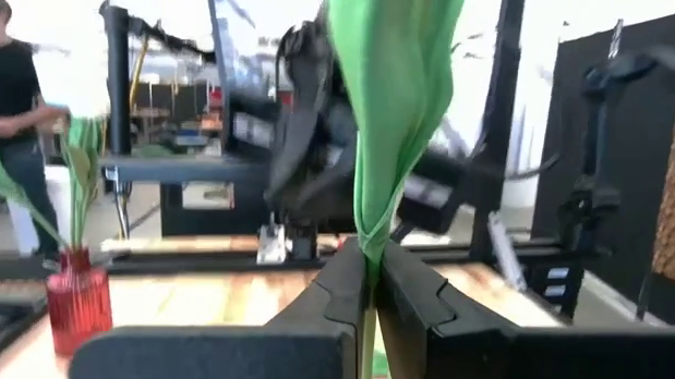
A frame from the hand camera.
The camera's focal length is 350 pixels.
Input: What's the depth to the spot at (125, 85)? In centimeters, please.
Output: about 94.5 centimetres
Input: What's the range from the camera to the spot at (622, 236)? In centimeters, please.
Output: about 228.7 centimetres
Input: How far back from the lens is the spot at (666, 37)? In centimeters, please.
Output: about 195.4 centimetres
Input: Given 70 centimetres, is the spot at (115, 170) nearer the camera than that?
Output: no
Input: When you look at this picture and think about how far things are from the camera, which would you say is nearer, the spot at (1, 253) or the spot at (589, 223)?
Output: the spot at (589, 223)
Input: Range to the spot at (99, 84)? In centimeters, please.
Output: about 33.3 centimetres
